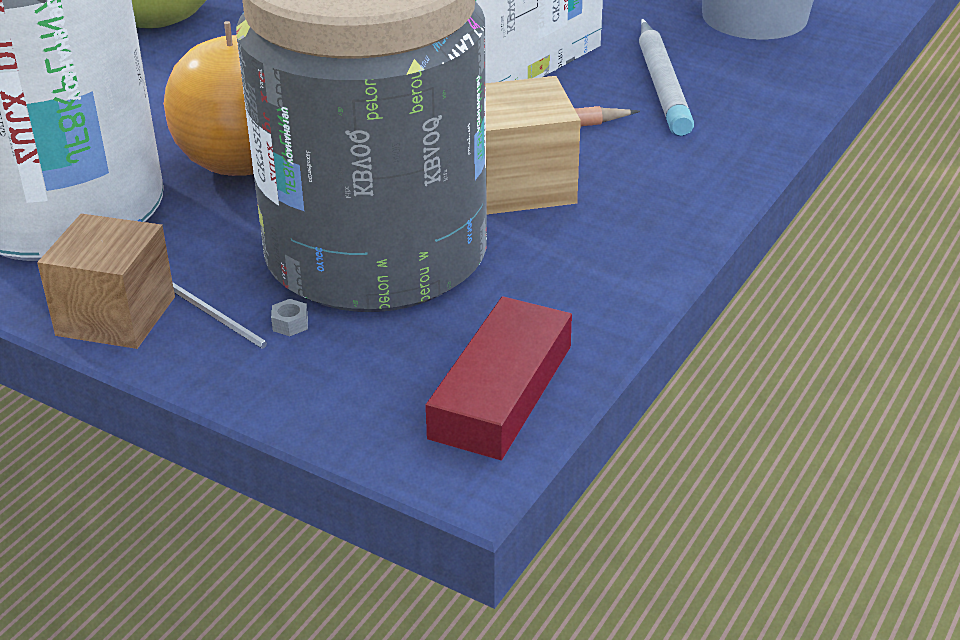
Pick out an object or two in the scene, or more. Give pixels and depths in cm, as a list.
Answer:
- marker (665,81): 64.9 cm
- block (499,378): 46.7 cm

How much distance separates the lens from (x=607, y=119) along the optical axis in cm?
63.6

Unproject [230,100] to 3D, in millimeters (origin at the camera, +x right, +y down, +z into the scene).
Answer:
(-102, -90, 566)

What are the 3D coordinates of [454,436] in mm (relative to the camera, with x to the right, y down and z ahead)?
(-9, 39, 461)

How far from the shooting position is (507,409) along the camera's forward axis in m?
0.455

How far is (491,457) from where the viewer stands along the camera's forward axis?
459 mm

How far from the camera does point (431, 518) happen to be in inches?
17.28

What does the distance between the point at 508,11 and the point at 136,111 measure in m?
0.184

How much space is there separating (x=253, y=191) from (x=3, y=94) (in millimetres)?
123

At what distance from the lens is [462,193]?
1.663 ft

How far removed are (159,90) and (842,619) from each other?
951 millimetres

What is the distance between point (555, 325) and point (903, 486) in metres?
1.121

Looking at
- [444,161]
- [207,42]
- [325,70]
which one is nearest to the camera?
[325,70]

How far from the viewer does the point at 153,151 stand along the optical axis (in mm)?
566

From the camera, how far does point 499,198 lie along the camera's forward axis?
57.5 cm

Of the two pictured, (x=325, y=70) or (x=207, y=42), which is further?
(x=207, y=42)

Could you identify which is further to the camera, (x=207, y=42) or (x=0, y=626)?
(x=0, y=626)

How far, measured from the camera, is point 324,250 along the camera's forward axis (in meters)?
0.504
